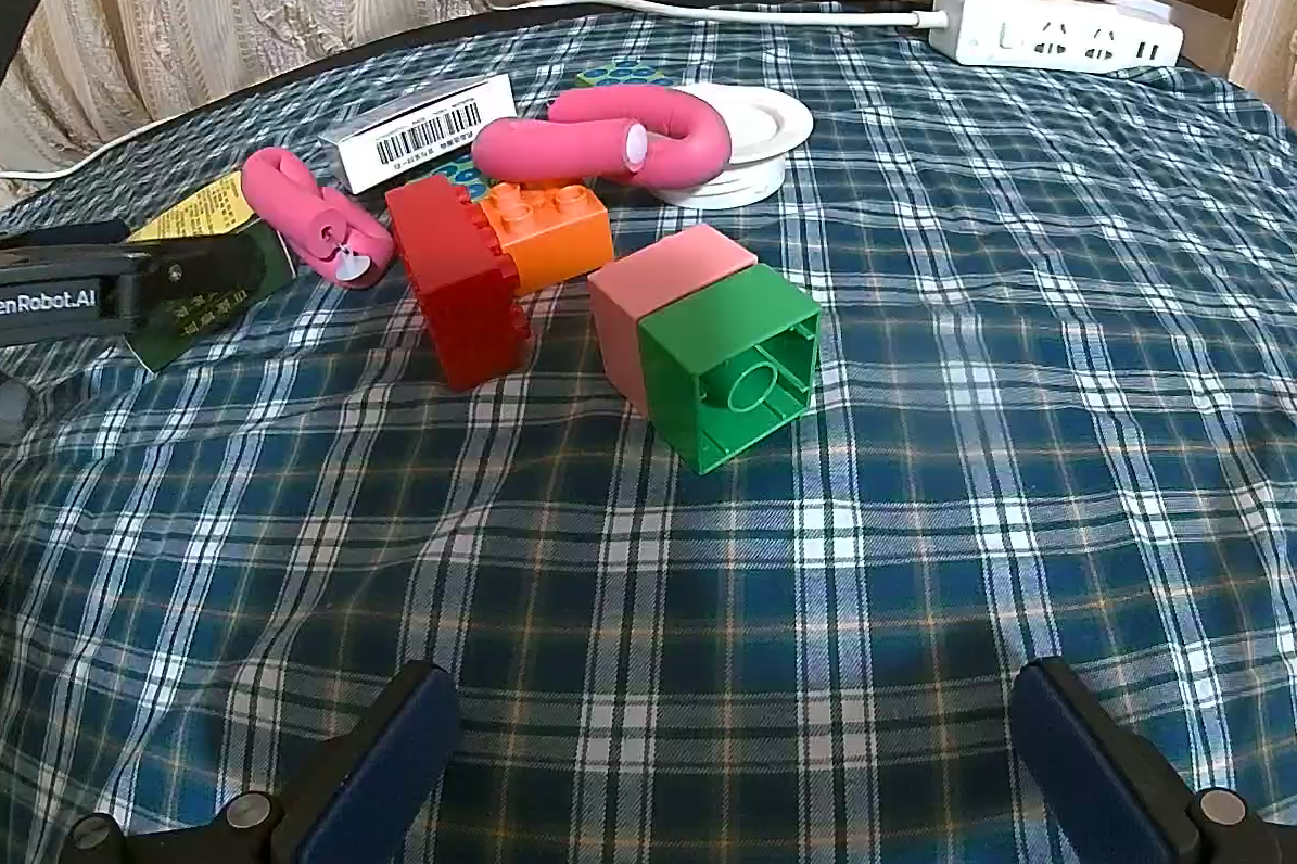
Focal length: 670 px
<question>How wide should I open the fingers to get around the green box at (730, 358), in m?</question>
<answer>0.038 meters</answer>
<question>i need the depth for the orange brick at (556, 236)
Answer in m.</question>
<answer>0.169 meters</answer>
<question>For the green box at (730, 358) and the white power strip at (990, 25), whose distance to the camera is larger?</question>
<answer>the white power strip</answer>
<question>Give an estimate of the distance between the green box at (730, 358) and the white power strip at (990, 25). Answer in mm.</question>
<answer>301 millimeters</answer>
